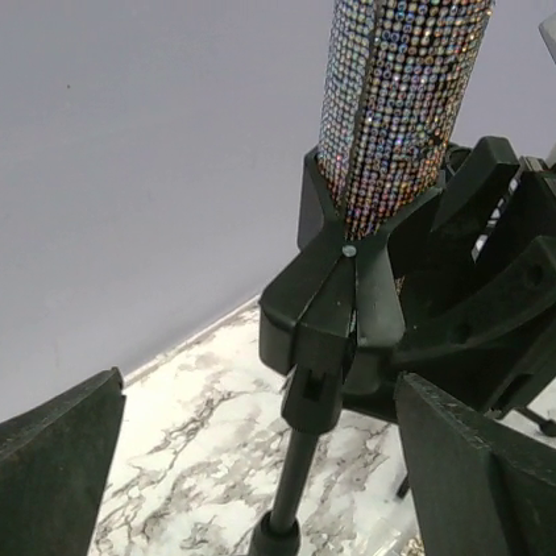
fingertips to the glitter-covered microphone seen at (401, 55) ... 9.3cm
